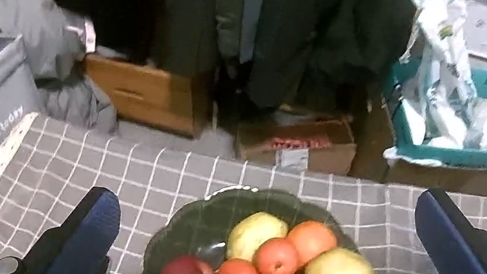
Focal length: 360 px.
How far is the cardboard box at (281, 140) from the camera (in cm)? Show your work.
Physical span ≈ 30.1 cm
Edges: (237, 135), (355, 149)
Span in the image = √((355 − 237)² + (149 − 135)²) = 119 px
Distance from the camera = focal length × physical span ÷ span in the image = 360 × 30.1 ÷ 119 = 91.1 cm
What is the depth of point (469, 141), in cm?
64.0
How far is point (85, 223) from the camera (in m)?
0.086
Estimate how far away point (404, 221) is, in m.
0.435
